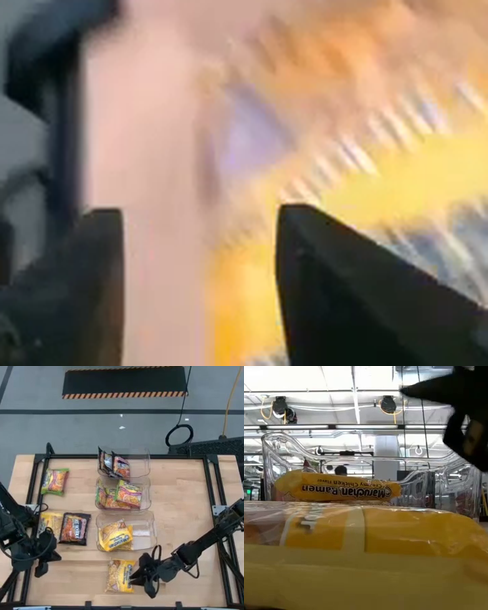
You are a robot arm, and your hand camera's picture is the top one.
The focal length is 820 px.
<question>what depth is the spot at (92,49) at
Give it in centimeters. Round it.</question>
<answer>Looks like 30 centimeters.</answer>
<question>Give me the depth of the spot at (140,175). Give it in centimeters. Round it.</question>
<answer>Approximately 26 centimeters.</answer>
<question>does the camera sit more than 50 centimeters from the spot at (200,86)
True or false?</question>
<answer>false</answer>
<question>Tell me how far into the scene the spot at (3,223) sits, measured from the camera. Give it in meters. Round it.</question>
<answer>0.25 meters or so.</answer>
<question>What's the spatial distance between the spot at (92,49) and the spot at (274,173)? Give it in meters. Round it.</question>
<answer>About 0.13 meters.</answer>
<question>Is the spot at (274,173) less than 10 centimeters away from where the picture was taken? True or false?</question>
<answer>false</answer>
